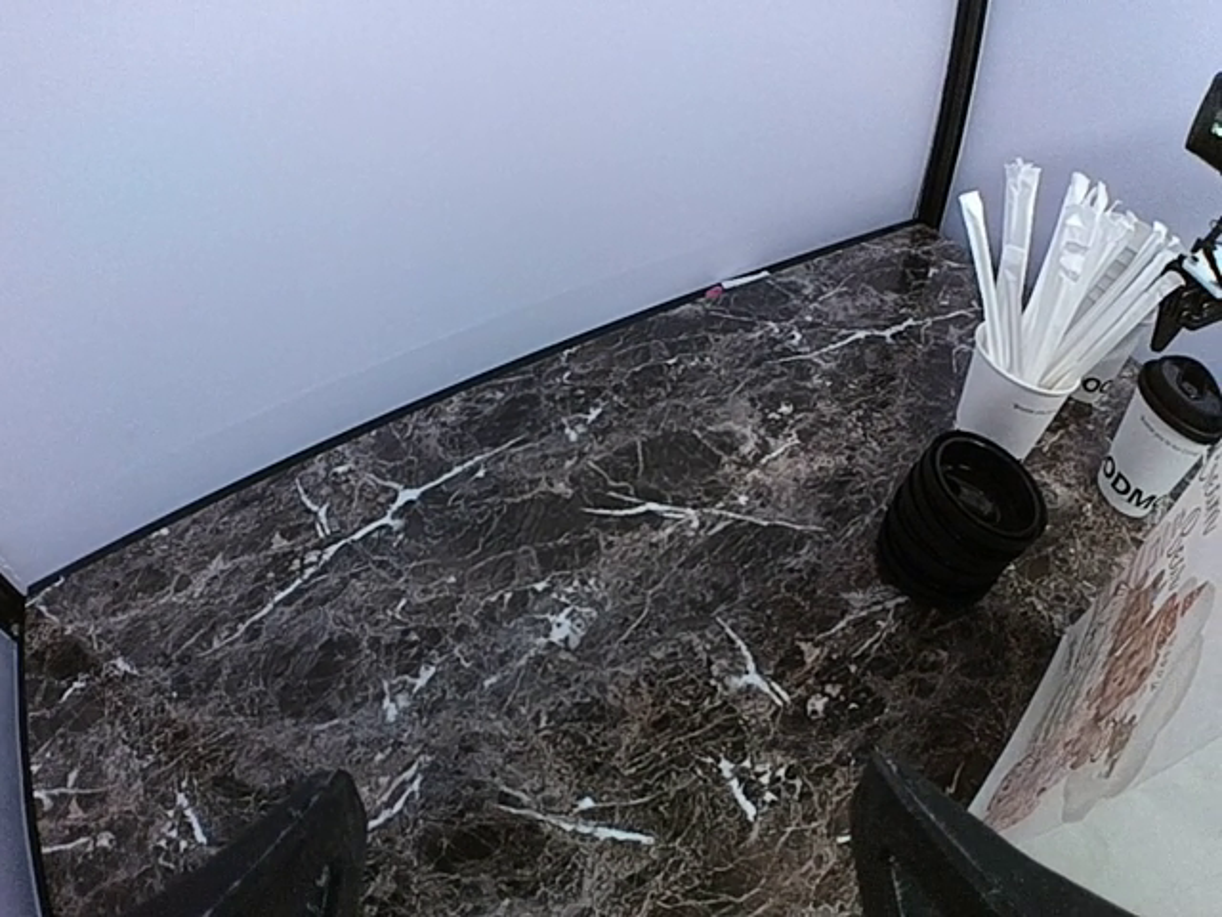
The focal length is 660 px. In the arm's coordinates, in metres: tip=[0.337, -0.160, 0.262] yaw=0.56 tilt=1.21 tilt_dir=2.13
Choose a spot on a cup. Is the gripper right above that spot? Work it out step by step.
Cup: at (1003, 409)
Where the gripper would land: below the picture
Offset right in the picture ≈ 0.285 m
Offset up in the picture ≈ 0.283 m
Picture right, in the arm's axes = (cos(yaw), sin(yaw)) = (cos(0.56), sin(0.56)) = (0.847, 0.531)
Picture up, in the arm's axes = (-sin(yaw), cos(yaw)) = (-0.531, 0.847)
Move = offset right × picture right + offset up × picture up = 0.285 × (0.847, 0.531) + 0.283 × (-0.531, 0.847) = (0.091, 0.391) m
New position = tip + move = (0.337, -0.160) + (0.091, 0.391) = (0.428, 0.231) m
Distance to move = √(0.091² + 0.391²) = 0.401 m
Lined up (within 0.02 m)? 0.401 ≥ 0.02, so no
